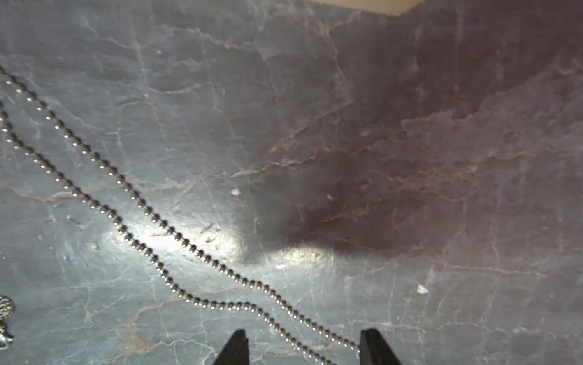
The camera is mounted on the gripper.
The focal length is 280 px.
Checking the spot at pixel (320, 343) against the spot at pixel (24, 166), the farther from the camera turns out to be the spot at pixel (320, 343).
The spot at pixel (232, 207) appears at a camera distance of five inches.
The spot at pixel (148, 233) has a depth from the camera of five inches.
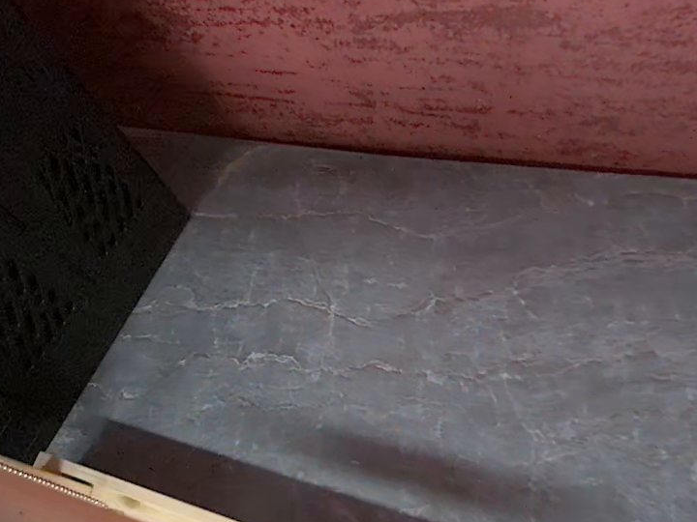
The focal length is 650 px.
The spot at pixel (625, 163) appears at a camera distance of eighteen inches.
The spot at pixel (348, 85) has a depth from the camera of eighteen inches.
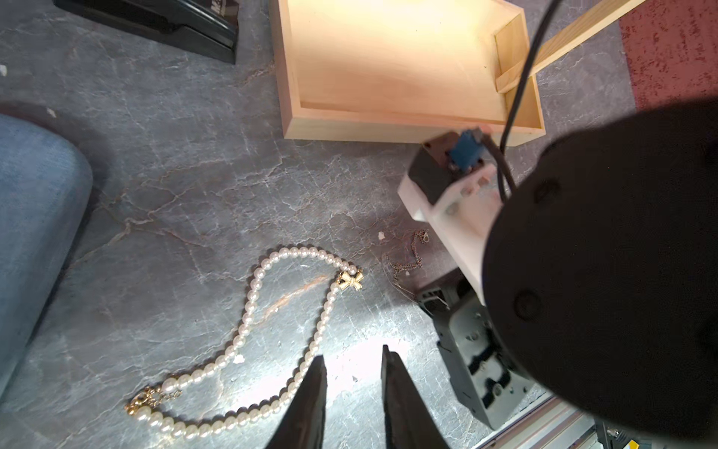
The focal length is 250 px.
The spot at pixel (201, 320) appears at a camera distance of seven inches.
The spot at pixel (67, 173) has a depth from the camera of five inches.
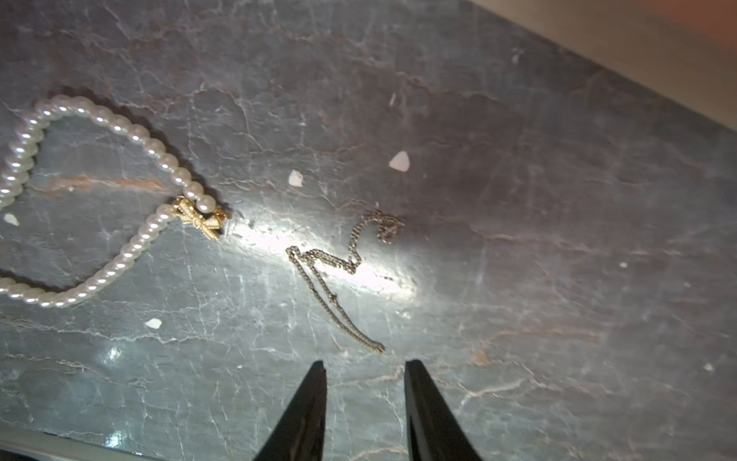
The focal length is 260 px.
The spot at pixel (384, 292) appears at a camera distance of six inches.
The spot at pixel (536, 102) has a depth from the camera of four inches.
